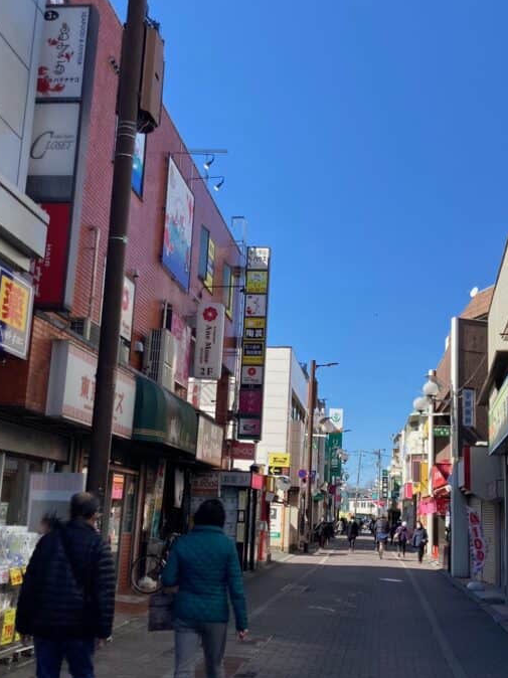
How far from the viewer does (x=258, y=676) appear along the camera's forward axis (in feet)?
30.8

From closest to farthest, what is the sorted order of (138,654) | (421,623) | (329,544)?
(138,654), (421,623), (329,544)

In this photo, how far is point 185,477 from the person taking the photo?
23250 mm

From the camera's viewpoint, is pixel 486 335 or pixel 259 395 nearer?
pixel 259 395

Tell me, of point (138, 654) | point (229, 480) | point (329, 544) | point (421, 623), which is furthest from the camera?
point (329, 544)

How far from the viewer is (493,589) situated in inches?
883

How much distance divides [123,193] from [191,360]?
39.8ft

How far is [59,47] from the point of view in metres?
11.9

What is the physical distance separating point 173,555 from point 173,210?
542 inches

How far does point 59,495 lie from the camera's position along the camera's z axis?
10.0 meters

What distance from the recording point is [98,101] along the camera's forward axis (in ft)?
49.1

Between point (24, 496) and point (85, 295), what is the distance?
11.5ft

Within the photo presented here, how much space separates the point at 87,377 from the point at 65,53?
4439 mm

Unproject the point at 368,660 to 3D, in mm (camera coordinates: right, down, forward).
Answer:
(1427, 4001, 10812)

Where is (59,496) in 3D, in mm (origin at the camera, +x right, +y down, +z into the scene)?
(-2195, 1785, 10016)

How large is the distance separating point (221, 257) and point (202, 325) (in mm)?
3770

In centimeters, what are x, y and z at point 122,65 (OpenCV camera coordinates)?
(-150, -311, 1013)

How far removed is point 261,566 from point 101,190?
54.5ft

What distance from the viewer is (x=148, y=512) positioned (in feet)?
64.6

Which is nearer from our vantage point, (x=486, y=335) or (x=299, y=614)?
(x=299, y=614)

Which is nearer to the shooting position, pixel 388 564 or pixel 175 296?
pixel 175 296

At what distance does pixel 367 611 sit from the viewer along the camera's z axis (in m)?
16.5

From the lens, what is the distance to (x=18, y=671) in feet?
29.0
